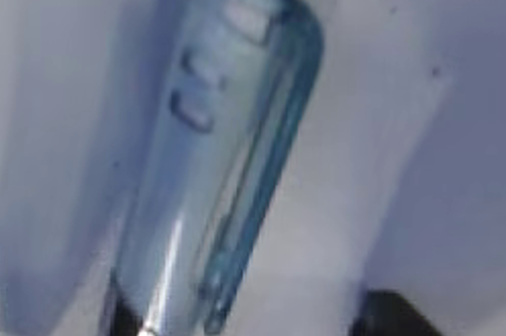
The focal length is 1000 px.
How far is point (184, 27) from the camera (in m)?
0.104
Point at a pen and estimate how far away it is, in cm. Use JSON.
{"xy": [245, 60], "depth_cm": 10.2}
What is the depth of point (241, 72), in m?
0.102
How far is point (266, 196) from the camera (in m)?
0.111
